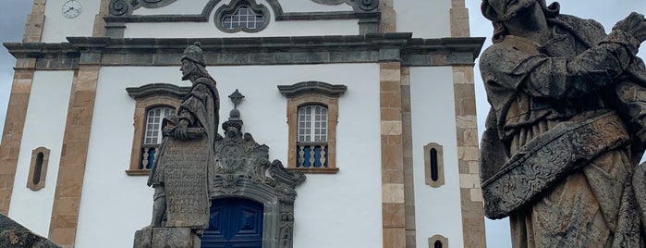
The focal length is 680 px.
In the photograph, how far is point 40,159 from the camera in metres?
15.3

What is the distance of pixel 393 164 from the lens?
14250 mm

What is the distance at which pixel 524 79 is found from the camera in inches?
117

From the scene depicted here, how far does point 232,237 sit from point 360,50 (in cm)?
503

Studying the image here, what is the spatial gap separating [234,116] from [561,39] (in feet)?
39.5

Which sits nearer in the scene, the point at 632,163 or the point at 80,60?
the point at 632,163

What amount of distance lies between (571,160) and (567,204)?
0.18 meters

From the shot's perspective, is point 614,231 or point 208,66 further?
point 208,66

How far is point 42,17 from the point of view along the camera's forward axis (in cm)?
1656

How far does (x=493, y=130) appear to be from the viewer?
3.29 metres

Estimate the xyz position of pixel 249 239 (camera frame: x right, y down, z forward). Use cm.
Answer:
(-152, 239, 1409)

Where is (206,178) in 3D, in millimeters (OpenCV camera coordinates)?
(-1309, 608, 7609)

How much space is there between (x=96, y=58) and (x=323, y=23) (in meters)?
5.32

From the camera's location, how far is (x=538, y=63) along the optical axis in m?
2.97

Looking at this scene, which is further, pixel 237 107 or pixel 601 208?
pixel 237 107

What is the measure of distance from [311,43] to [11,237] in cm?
1193

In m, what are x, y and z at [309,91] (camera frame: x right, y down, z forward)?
(-0.31, -0.73, 15.06)

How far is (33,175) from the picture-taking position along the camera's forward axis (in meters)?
15.1

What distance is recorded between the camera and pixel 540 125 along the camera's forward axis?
9.78ft

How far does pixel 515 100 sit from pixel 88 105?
13.7m

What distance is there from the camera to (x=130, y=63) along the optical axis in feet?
51.5
